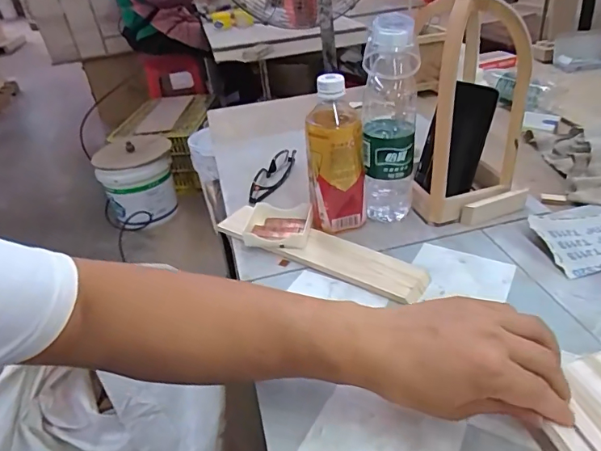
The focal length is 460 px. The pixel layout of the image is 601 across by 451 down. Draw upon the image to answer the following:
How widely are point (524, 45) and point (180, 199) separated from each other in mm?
1769

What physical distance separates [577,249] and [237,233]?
39.6cm

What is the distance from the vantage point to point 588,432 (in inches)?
12.78

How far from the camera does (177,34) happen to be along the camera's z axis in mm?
2468

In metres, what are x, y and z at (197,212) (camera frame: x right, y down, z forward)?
(-0.451, -0.057, 2.061)

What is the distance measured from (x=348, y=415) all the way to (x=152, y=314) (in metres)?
0.17

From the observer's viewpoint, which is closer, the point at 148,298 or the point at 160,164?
the point at 148,298

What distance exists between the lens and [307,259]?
52.5cm

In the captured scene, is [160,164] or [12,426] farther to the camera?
[160,164]

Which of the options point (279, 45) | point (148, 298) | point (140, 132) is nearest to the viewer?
point (148, 298)

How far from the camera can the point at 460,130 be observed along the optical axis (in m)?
0.64

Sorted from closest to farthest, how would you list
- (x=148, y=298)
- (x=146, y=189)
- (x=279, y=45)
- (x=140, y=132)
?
(x=148, y=298) < (x=279, y=45) < (x=146, y=189) < (x=140, y=132)

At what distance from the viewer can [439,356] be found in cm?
30.7

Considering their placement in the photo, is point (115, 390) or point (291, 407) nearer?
point (291, 407)

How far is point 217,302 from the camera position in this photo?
0.36 metres

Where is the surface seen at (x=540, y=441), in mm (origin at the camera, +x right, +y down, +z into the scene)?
(170, 153, 324)

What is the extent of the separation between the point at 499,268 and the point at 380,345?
24.0cm

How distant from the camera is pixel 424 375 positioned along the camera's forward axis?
0.30 metres

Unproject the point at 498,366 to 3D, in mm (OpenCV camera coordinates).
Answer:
(129, 91, 296)

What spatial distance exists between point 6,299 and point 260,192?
1.240 ft

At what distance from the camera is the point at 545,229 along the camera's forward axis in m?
0.52

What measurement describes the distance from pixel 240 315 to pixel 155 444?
417 millimetres

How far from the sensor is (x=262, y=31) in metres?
1.71
